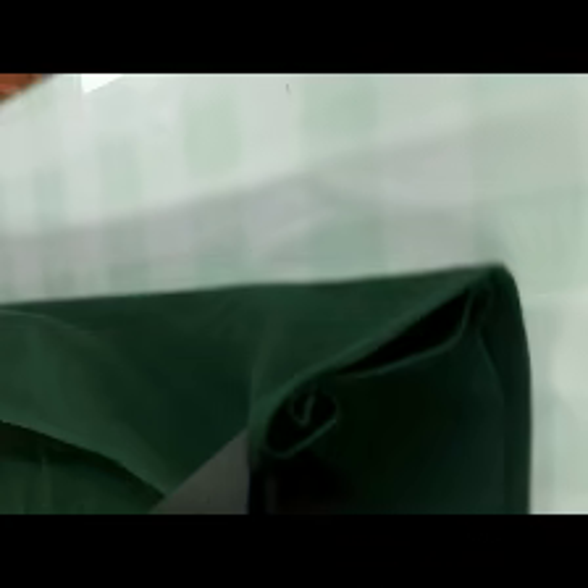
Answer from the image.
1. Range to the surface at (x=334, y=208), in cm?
roughly 28.4 cm
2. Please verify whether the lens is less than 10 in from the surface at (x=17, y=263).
no
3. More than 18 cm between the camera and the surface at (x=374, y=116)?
yes
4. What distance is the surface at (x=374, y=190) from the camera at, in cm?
roughly 27.0 cm
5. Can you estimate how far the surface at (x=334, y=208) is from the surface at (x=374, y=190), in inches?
roughly 0.8 in
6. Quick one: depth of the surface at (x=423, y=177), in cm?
roughly 25.5 cm
